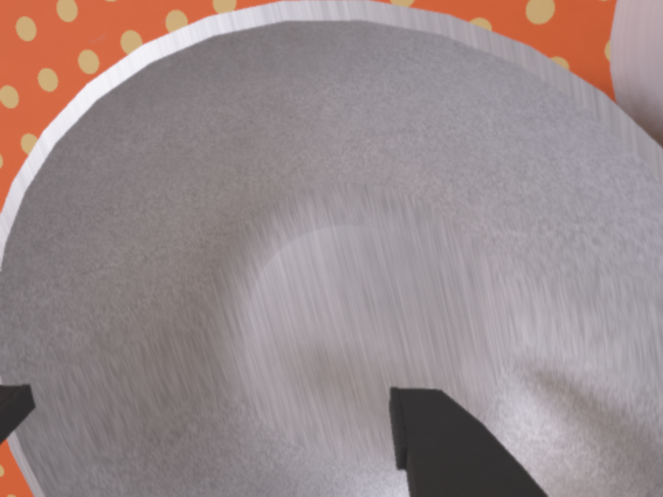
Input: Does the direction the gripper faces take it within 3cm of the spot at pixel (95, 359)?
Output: No
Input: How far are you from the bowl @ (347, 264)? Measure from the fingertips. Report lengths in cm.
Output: Approx. 4.8cm
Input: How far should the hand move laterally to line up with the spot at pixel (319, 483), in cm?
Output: Right: 1.8cm
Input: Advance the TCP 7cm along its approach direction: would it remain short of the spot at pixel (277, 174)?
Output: No
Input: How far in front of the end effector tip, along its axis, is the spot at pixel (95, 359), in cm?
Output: Approx. 2.8cm
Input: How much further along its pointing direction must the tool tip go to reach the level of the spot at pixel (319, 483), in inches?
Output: Approx. 1.2in
